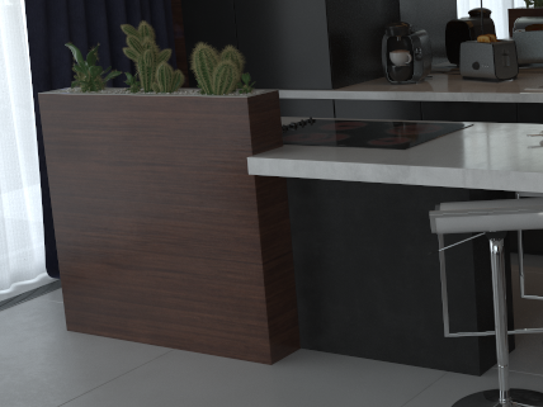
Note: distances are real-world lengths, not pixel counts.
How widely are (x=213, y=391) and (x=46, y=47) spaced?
7.11ft

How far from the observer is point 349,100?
17.9 feet

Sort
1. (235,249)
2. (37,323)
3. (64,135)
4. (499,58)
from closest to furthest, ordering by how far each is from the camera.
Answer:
(235,249) < (64,135) < (37,323) < (499,58)

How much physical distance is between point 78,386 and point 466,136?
1.61 m

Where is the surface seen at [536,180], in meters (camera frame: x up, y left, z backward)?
(0.06, -0.77, -3.22)

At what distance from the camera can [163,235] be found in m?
4.24

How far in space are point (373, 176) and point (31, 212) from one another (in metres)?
2.39

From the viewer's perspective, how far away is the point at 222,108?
3.93 meters

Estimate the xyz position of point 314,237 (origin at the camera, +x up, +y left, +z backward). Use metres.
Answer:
(-0.12, -0.15, -4.04)

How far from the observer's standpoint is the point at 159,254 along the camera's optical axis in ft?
14.0

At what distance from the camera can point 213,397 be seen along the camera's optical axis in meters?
3.83

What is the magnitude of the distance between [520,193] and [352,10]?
2.12 m

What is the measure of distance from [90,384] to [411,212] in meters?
1.28

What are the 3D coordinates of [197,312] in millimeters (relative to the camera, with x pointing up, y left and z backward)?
(-398, 266, -4223)

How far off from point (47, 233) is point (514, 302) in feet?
7.47

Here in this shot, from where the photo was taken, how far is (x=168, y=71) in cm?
411

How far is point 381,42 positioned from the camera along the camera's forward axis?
5807 millimetres

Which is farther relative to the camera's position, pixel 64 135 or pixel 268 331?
pixel 64 135

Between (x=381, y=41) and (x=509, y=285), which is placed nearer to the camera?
(x=509, y=285)

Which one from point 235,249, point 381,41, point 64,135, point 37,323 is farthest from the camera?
point 381,41

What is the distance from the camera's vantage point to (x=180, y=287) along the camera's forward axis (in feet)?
13.9

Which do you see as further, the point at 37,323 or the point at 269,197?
the point at 37,323

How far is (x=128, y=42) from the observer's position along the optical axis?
13.6 feet
